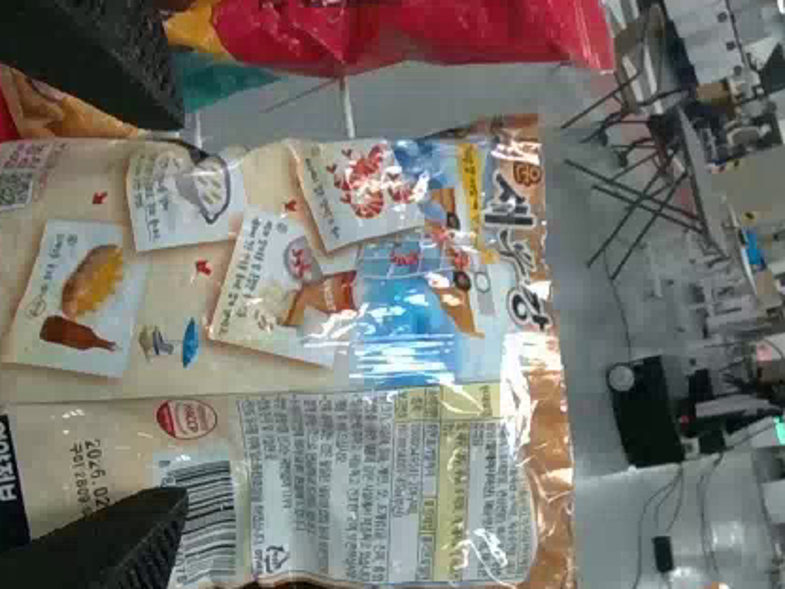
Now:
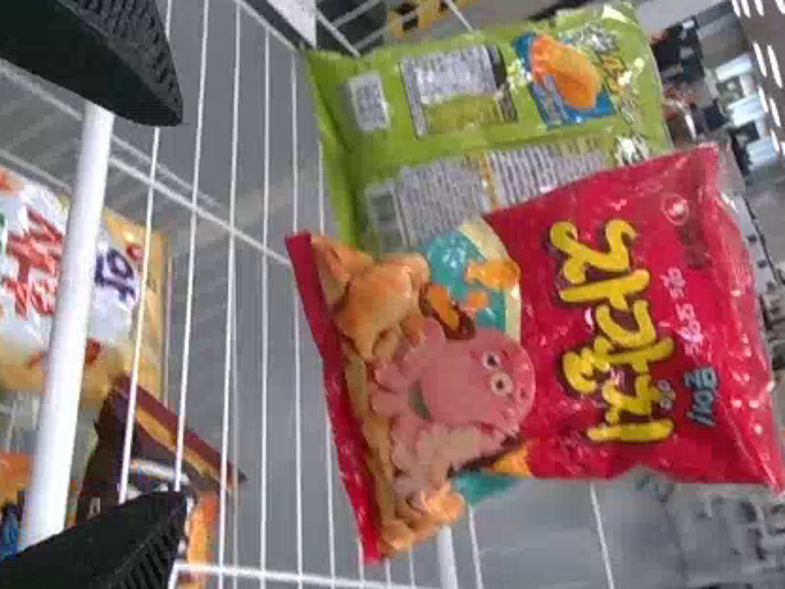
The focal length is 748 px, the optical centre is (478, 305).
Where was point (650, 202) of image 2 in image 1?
out of view
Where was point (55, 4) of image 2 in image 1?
on the gripper
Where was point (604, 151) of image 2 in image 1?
out of view
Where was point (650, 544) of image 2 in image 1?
[595, 322]
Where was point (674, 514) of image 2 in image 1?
[623, 294]
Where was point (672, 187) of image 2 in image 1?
out of view
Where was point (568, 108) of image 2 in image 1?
out of view
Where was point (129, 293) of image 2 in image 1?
out of view
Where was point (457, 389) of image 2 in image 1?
out of view
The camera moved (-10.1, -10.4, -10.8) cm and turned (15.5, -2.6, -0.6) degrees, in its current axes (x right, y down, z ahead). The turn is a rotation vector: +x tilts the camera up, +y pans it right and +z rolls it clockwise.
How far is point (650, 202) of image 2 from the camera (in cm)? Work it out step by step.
Match in image 1: out of view, so can't triangulate
Depth ≈ 37.9 cm
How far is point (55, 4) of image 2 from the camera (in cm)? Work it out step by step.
Match in image 1: it moves with the camera, so can't triangulate
Depth ≈ 10.6 cm
